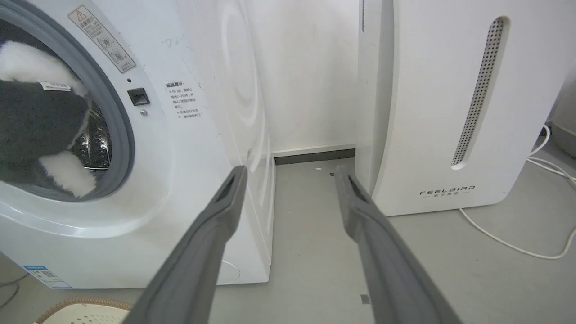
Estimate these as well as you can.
### The washing machine seen at (193, 148) is how far from the camera, in cm? Roughly is fine.
31 centimeters

### Compute the depth of the grey door seal seen at (123, 139) in camera coordinates. In cm, please. Roughly is fine.
32 centimeters

### Which lies at a shorter distance from the camera: the point at (244, 123) or the point at (464, 260)?
The point at (244, 123)

### Check which of the point at (238, 31) and the point at (147, 209) is farther from the camera.
The point at (238, 31)

### Does the gap between the lens and the point at (119, 291) exceed 30 centimeters?
Yes

### please estimate depth for the point at (89, 213)
In cm, please. Roughly is fine.
42 centimeters

### i need the depth for the point at (339, 266)
In cm, please. Roughly is fine.
56 centimeters

### Between the point at (147, 209) and the point at (238, 31), what's the distance, in cm? Roughly is fine.
42 centimeters

